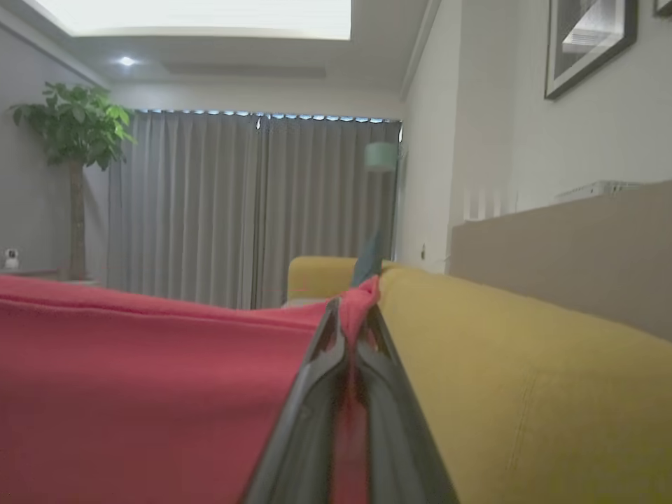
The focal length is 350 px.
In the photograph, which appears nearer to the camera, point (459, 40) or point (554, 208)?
point (554, 208)

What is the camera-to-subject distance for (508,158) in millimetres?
1617

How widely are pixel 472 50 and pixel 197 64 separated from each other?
8.944 feet

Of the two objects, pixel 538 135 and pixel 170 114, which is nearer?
pixel 538 135

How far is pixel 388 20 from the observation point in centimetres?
258.0

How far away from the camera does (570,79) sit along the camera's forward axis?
1.154 meters

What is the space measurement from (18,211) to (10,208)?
2.56 inches

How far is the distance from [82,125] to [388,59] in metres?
2.586

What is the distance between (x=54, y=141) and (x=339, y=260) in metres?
2.507

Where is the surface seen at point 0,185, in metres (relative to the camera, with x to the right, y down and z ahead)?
(-2.461, -0.491, 2.568)

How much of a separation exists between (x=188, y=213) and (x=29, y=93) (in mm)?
1520

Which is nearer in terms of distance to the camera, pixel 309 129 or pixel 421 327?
pixel 421 327

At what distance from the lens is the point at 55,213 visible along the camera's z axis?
10.065 feet

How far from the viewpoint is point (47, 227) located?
2982 mm

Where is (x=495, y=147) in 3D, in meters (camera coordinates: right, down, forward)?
(0.743, -0.487, 1.624)

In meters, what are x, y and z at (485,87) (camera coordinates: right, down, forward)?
(0.697, -0.768, 1.640)

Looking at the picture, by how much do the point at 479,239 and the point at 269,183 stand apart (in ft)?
9.043

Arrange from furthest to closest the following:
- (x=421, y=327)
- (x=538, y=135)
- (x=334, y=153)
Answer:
(x=334, y=153) → (x=538, y=135) → (x=421, y=327)

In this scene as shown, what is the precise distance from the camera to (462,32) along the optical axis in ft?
5.428

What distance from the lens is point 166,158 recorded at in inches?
146.40

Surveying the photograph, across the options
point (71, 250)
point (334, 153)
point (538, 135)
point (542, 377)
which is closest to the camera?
point (542, 377)

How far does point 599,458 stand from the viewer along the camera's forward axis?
0.303 m

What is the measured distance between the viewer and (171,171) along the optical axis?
12.184 feet
